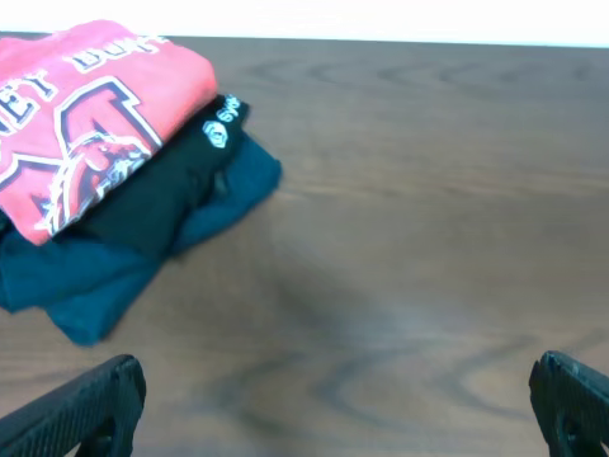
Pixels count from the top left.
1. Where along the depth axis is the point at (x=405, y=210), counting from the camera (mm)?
I'd estimate 472 millimetres.
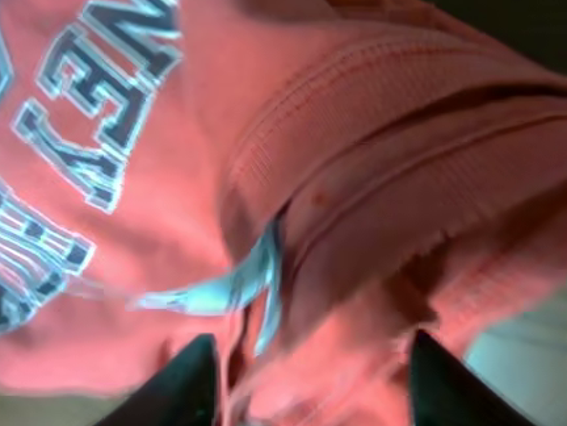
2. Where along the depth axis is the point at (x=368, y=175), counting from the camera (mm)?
I'd estimate 105 millimetres.
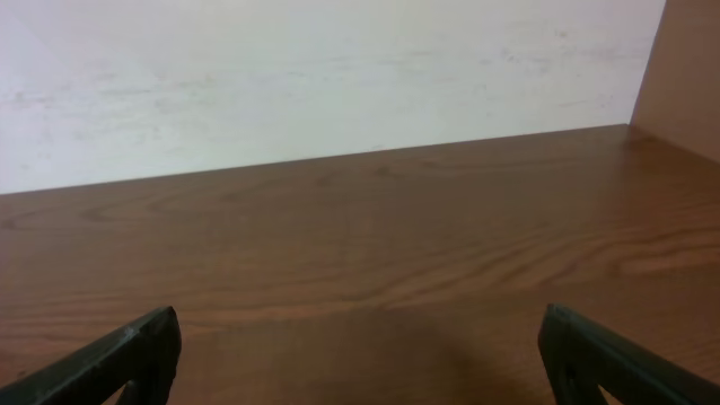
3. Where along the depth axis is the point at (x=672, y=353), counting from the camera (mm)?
I'd estimate 265 millimetres.
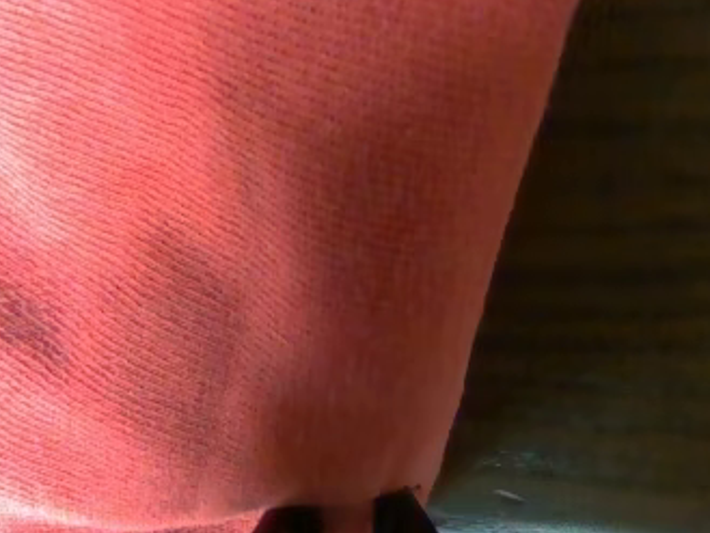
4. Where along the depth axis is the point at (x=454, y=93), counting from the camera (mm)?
I'd estimate 73 millimetres.
